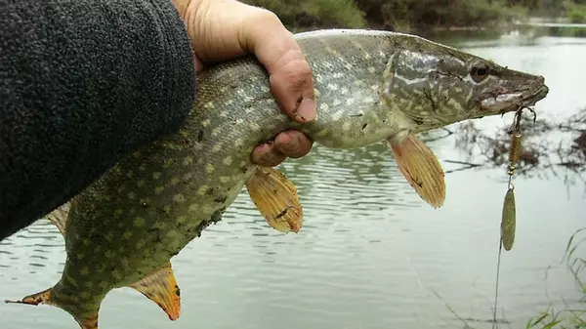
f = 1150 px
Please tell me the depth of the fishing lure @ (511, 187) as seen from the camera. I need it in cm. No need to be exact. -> 67 centimeters or so.
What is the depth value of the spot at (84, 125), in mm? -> 458 millimeters from the camera.
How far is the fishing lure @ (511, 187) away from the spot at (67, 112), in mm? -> It's about 315 millimeters.
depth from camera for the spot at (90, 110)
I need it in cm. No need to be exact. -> Approximately 46 centimeters.
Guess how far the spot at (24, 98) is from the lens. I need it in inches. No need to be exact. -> 17 inches.
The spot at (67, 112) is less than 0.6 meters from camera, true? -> Yes.
